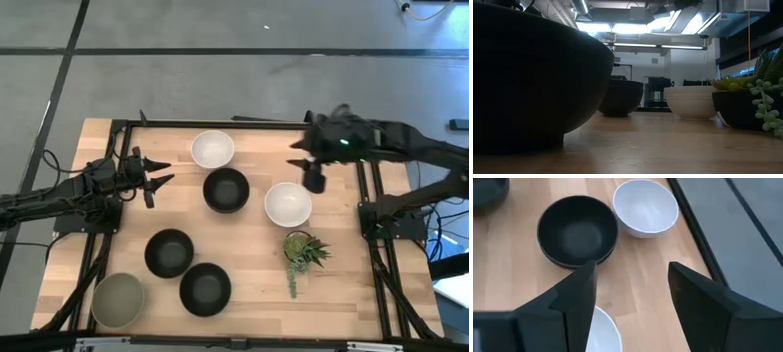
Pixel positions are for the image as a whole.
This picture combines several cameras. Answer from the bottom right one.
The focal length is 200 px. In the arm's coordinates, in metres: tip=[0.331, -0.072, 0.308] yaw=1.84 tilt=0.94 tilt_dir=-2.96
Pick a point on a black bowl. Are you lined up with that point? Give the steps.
Black bowl: pixel (577, 229)
Where the gripper would land if lowered vertically: (601, 337)
Gap right in the picture ≈ -0.061 m
Gap up in the picture ≈ 0.211 m
Picture right, in the arm's axes = (cos(yaw), sin(yaw)) = (cos(1.84), sin(1.84)) = (-0.266, 0.964)
Picture up, in the arm's axes = (-sin(yaw), cos(yaw)) = (-0.964, -0.266)
Move = gap right × picture right + gap up × picture up = -0.061 × (-0.266, 0.964) + 0.211 × (-0.964, -0.266) = (-0.187, -0.115) m
New position = tip + move = (0.331, -0.072) + (-0.187, -0.115) = (0.144, -0.187) m
Length of the move = √((-0.187)² + (-0.115)²) = 0.220 m
Lined up (within 0.02 m)? 0.220 ≥ 0.02, so no
